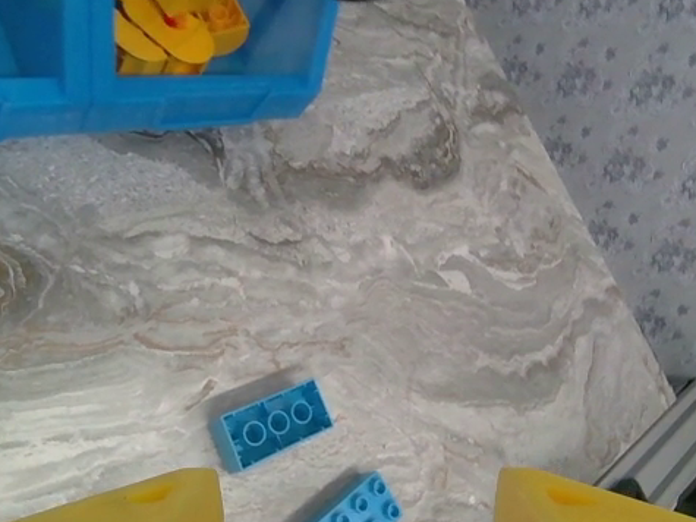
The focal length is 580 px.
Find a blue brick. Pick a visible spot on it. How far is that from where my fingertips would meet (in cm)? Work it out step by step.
Where the fingertips would meet: at (358, 500), depth: about 9.3 cm
Blue brick: at (273, 425), depth: about 33.0 cm
Ahead = object depth - fingertip depth = 33.0 - 9.3 = 23.7 cm
Right of the fingertips: about -4.5 cm
Down from the fingertips: about 4.6 cm
Distance = sqrt(ahead^2 + right^2 + down^2) = sqrt(23.7^2 + (-4.5)^2 + 4.6^2) = 24.6 cm
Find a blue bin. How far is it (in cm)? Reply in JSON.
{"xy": [95, 107], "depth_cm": 30.2}
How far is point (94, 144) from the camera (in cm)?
34.7
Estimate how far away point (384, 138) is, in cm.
49.3
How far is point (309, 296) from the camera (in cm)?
39.1
